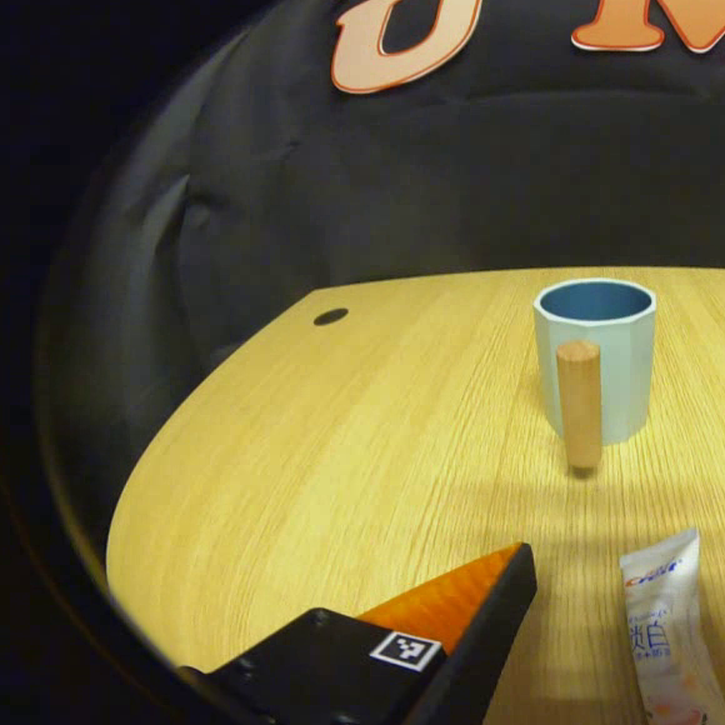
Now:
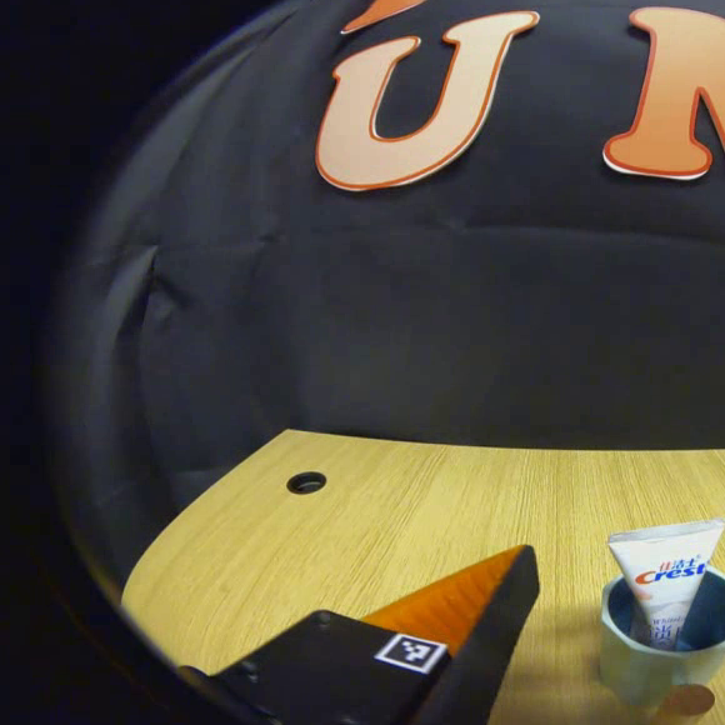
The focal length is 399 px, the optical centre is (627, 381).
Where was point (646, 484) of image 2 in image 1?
hidden
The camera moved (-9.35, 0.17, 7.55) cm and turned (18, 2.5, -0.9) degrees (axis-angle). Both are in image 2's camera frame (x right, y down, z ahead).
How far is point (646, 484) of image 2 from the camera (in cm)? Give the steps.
In image 1: hidden, so can't triangulate
Depth ≈ 49.2 cm
